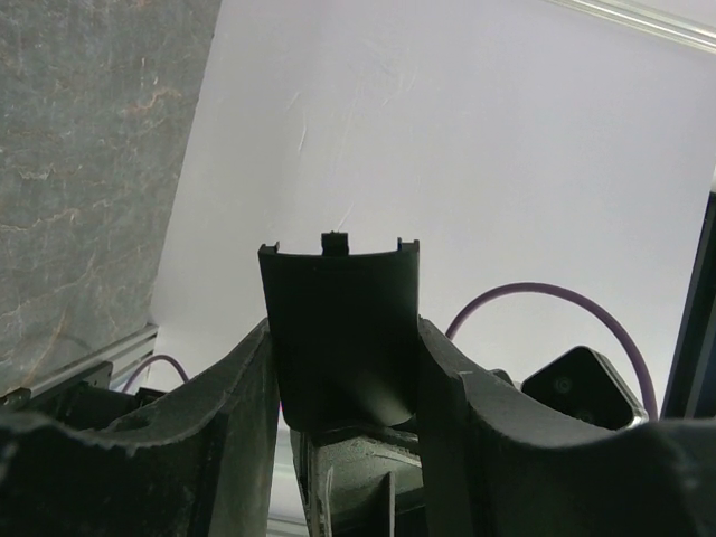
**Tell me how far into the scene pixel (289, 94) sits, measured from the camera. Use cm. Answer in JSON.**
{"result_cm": 80.4}

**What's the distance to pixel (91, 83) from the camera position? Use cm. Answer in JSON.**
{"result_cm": 40.4}

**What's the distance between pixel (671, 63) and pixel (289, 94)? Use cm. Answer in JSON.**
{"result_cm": 69.6}

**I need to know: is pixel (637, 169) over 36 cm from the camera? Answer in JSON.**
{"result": true}

